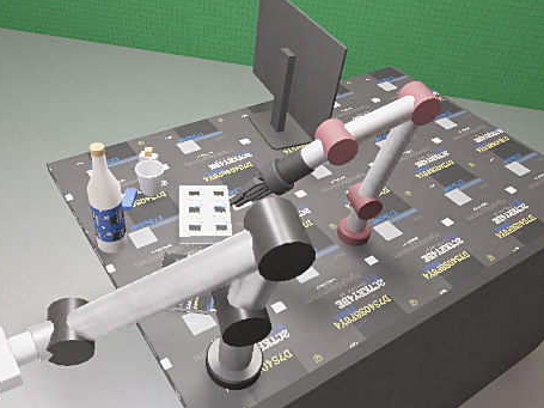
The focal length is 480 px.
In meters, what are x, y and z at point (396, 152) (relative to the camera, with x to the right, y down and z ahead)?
(0.284, -0.117, 1.152)

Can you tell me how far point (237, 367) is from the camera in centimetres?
95.2

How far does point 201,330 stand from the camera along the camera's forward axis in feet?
3.487

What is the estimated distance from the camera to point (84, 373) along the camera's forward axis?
170.0 centimetres

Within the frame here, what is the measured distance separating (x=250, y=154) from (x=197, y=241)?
432 millimetres

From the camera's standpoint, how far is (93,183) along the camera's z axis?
1.069 meters

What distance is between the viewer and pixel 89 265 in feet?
6.835

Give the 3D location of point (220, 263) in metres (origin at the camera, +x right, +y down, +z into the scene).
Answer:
(-0.084, 0.097, 0.769)

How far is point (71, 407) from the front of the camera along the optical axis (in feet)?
5.254

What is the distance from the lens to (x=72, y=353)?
0.884 m

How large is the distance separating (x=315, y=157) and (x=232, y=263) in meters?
0.355

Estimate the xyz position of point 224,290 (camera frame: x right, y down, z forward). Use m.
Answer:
(-0.088, 0.157, 0.864)

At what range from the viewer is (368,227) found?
133.5 centimetres

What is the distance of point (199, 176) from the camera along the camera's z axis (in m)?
1.470
